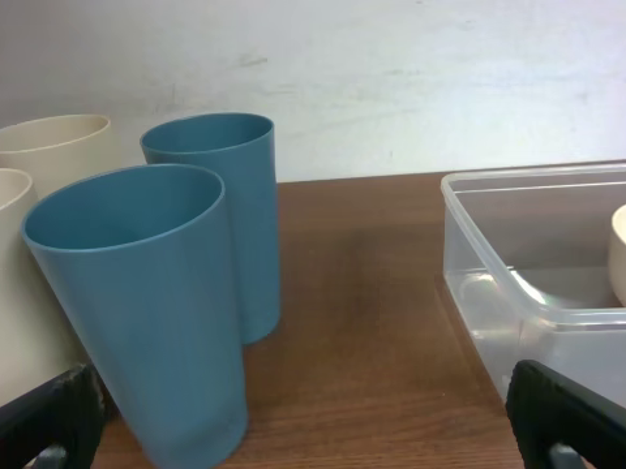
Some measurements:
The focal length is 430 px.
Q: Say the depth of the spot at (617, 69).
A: 22.8 in
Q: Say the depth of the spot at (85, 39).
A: 21.4 in
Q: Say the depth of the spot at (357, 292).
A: 15.6 in
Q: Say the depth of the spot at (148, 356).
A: 7.7 in
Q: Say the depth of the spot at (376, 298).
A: 15.1 in
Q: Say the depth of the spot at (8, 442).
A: 2.6 in
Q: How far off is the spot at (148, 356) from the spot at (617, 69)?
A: 27.1 in
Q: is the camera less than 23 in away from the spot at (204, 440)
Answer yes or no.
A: Yes
